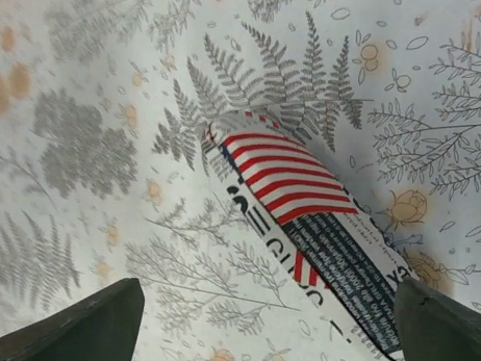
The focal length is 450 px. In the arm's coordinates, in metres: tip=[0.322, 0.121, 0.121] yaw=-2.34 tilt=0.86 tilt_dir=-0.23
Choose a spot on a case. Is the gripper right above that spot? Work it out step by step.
Case: at (302, 233)
Going straight down, the gripper lands at: (340, 248)
Offset right in the picture ≈ -0.017 m
Offset up in the picture ≈ 0.006 m
Picture right, in the arm's axes = (cos(yaw), sin(yaw)) = (cos(-2.34), sin(-2.34)) = (-0.696, -0.718)
Picture up, in the arm's axes = (-sin(yaw), cos(yaw)) = (0.718, -0.696)
Move = offset right × picture right + offset up × picture up = -0.017 × (-0.696, -0.718) + 0.006 × (0.718, -0.696) = (0.016, 0.008) m
Target = tip + move = (0.322, 0.121) + (0.016, 0.008) = (0.338, 0.129) m
Length of the move = √(0.016² + 0.008²) = 0.018 m
Lined up (within 0.02 m)? 0.018 < 0.02, so yes
